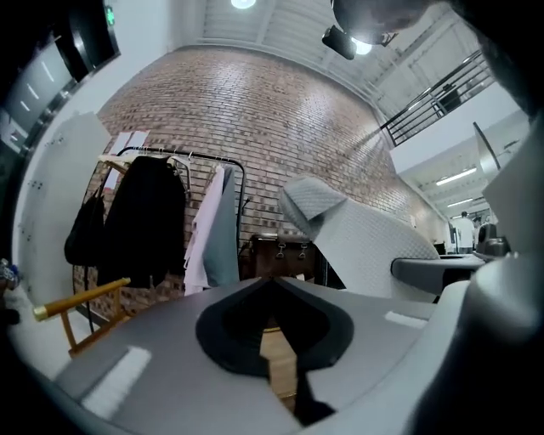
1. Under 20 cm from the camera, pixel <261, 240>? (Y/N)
N
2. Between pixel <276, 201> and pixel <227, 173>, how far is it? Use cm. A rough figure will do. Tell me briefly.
57 cm or so.
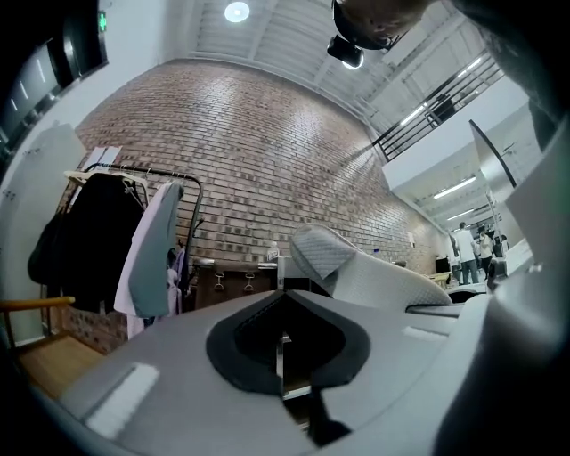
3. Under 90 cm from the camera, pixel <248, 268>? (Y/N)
Y
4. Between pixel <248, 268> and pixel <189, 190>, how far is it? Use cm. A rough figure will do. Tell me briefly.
81 cm or so.
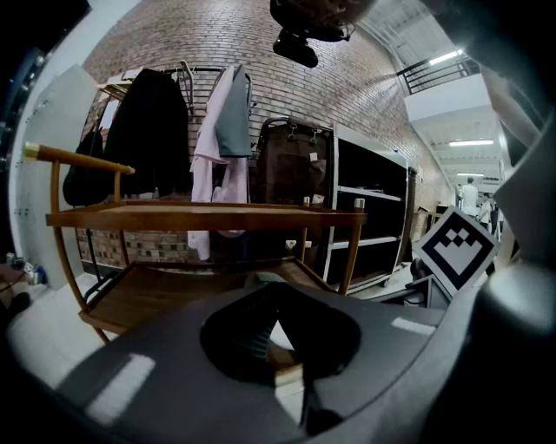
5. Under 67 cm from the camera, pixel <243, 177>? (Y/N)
Y
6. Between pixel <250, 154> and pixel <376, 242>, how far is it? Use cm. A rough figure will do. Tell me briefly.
90 cm or so.
